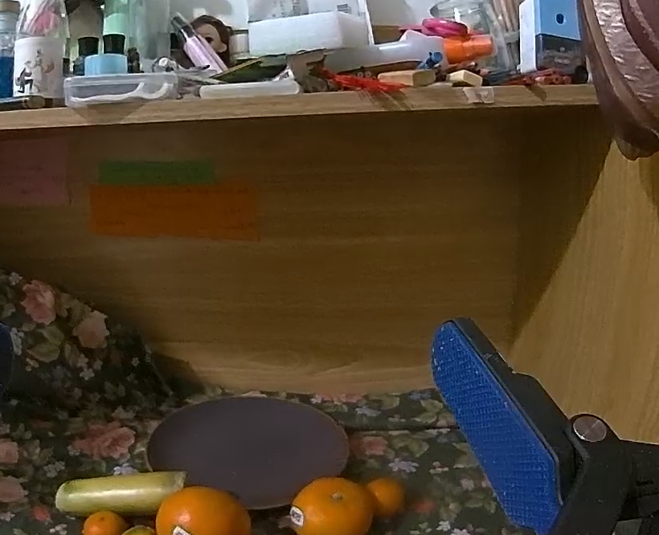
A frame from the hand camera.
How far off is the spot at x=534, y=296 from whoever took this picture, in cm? The camera is 53.6 cm from the spot at x=534, y=296.
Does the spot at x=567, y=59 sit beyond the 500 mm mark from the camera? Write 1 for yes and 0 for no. 0
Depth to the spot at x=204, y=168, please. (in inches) 21.4 in.
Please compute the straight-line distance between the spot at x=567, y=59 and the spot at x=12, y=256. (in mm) My estimate is 679 mm.
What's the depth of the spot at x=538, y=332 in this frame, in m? Close to 0.522 m.
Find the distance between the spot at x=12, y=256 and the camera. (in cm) It's about 56.0 cm away.
